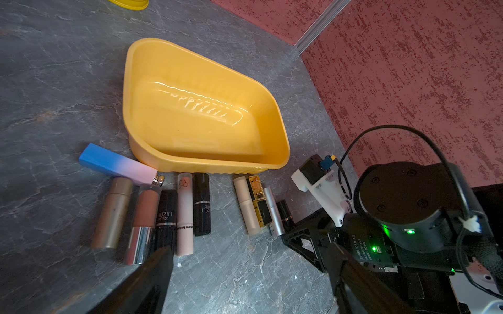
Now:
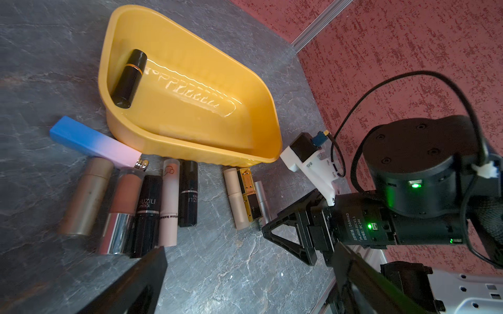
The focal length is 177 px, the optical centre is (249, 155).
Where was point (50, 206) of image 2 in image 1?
[83, 224]
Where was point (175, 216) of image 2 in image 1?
[191, 226]
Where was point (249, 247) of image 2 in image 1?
[262, 252]
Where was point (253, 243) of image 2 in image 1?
[266, 247]
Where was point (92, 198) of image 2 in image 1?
[117, 214]
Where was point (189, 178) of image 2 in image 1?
[201, 189]
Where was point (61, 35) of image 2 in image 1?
[83, 70]
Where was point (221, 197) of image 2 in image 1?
[232, 205]
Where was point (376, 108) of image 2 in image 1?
[385, 103]
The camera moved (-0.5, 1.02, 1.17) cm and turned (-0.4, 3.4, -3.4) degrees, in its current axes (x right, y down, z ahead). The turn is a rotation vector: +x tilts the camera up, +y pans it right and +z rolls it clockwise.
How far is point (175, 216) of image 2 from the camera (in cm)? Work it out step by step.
In image 1: (191, 226)
Lens distortion: small
Corrected for the turn = (191, 226) rotated by (0.4, -3.4, 3.4) degrees = (175, 222)
Disparity in y = 222 - 216 = 6 px, too small to triangulate
Depth by eye ≈ 19.6 cm
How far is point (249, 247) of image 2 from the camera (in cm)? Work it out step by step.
In image 1: (262, 252)
Lens distortion: small, but non-square pixels can throw off triangulation
Depth by eye ≈ 26.8 cm
